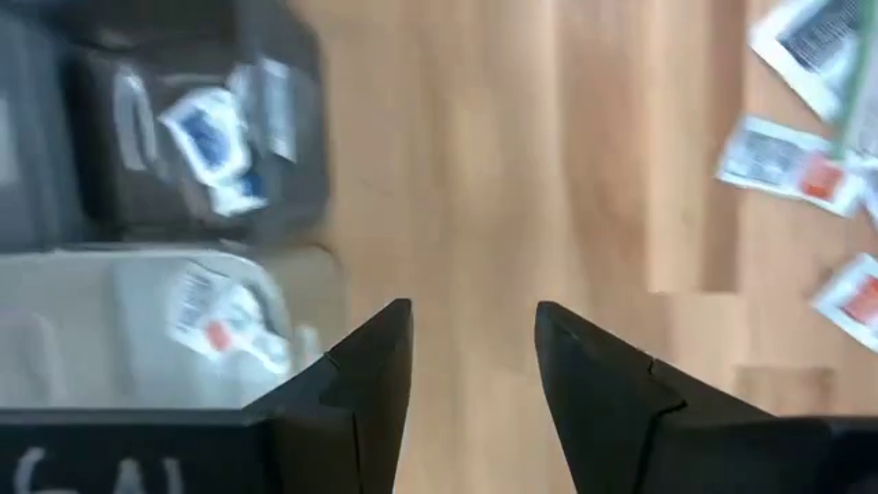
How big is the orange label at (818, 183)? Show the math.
Physical size ≈ 1.8 cm
Endpoints: (812, 197), (830, 162)
Size in the image = sqrt((830 - 812)^2 + (197 - 162)^2) = 39 px
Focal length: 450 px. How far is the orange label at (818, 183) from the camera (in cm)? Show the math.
Distance from the camera = focal length * physical size / size in the image = 450 * 1.8 / 39 = 20.8 cm
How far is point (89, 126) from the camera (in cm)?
30.3
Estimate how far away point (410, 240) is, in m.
0.271
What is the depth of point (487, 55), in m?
0.244
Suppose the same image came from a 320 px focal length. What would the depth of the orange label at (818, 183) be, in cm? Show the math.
Distance from the camera = focal length * physical size / size in the image = 320 * 1.8 / 39 = 14.8 cm
